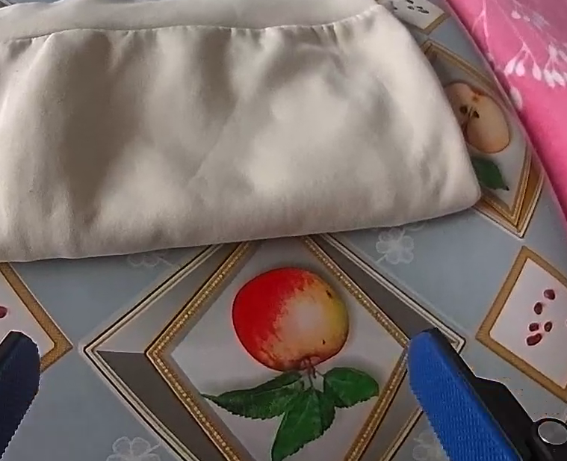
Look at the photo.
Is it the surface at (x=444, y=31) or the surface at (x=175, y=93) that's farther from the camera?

The surface at (x=444, y=31).

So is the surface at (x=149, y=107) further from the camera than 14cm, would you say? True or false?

True.

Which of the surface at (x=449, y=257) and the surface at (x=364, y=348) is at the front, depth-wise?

The surface at (x=364, y=348).

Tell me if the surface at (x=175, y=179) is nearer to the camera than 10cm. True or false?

False.

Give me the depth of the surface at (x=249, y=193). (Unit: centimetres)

22.0cm.

